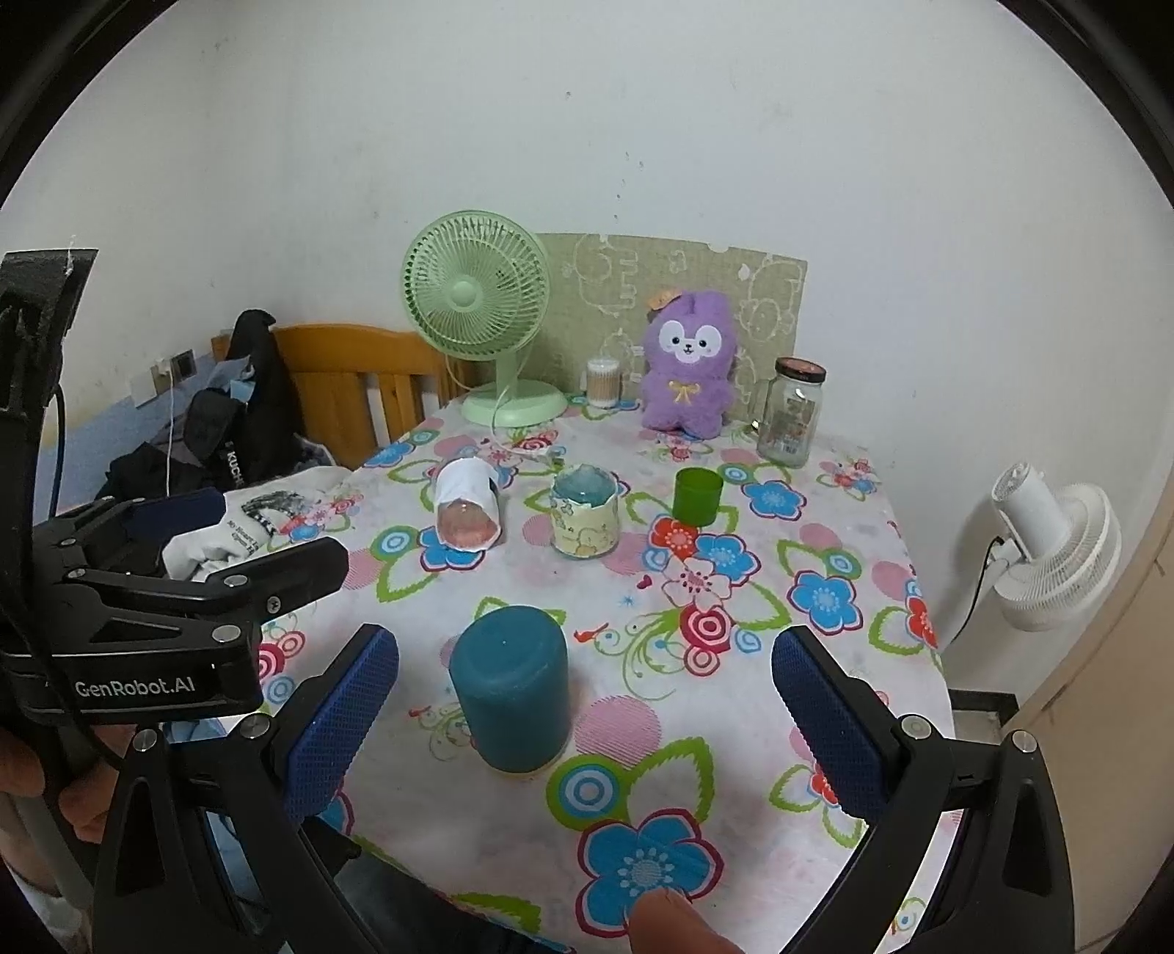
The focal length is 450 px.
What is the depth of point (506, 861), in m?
0.198
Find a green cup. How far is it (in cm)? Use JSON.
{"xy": [698, 485], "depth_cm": 48.4}
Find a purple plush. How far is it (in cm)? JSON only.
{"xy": [690, 343], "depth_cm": 60.8}
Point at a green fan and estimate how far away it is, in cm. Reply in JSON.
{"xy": [475, 269], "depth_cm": 50.9}
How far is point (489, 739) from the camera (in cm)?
21.6
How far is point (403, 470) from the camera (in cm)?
56.3
